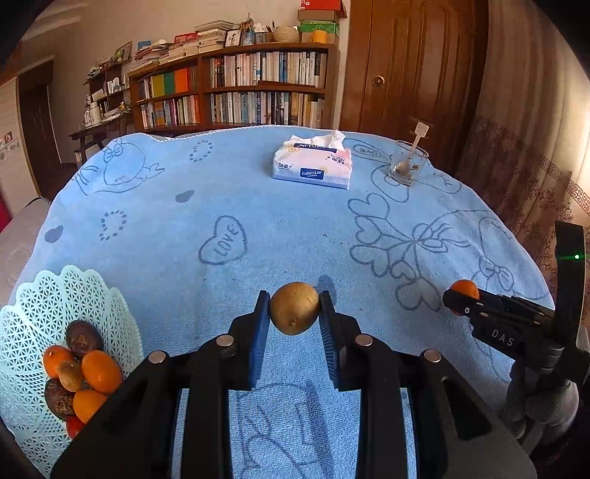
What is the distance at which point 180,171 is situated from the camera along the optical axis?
1.236 ft

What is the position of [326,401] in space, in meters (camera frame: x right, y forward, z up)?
(0.027, 0.144, -0.125)

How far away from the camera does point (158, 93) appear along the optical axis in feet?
4.187

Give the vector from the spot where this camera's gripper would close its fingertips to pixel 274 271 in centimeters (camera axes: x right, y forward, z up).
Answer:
(-1.9, 10.7, 0.4)

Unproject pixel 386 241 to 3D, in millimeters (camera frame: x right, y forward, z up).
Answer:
(123, 281, 0)

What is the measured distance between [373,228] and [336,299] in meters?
0.129

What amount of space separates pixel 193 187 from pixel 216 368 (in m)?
0.336

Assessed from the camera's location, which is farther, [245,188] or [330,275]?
[245,188]

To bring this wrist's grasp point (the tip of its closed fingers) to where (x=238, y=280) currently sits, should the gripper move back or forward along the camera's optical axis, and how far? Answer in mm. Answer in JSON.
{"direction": "forward", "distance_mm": 94}

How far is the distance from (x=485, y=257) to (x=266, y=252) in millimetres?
336

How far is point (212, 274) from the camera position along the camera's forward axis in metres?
0.227

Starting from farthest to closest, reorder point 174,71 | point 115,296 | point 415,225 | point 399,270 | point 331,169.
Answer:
point 174,71, point 331,169, point 415,225, point 399,270, point 115,296

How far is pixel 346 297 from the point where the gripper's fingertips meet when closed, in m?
0.106

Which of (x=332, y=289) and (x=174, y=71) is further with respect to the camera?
(x=174, y=71)

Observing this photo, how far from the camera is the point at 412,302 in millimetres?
216

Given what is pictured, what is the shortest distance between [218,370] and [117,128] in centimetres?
214.1

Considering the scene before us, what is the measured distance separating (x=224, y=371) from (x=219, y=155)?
43.8 centimetres

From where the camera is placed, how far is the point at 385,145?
1.716 ft

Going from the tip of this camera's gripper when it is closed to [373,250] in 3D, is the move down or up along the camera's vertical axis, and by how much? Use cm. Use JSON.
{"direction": "up", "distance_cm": 2.4}

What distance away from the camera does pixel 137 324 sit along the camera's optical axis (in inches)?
6.77

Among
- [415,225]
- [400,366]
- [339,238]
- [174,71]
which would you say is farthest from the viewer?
[174,71]

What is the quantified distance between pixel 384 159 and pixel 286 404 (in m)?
0.504

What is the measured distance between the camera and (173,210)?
0.294 metres

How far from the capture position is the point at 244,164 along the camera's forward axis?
401 millimetres

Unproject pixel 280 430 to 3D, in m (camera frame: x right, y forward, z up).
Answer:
(-0.009, 0.124, -0.139)

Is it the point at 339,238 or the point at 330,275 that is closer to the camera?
the point at 330,275

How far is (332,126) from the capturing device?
4.107 ft
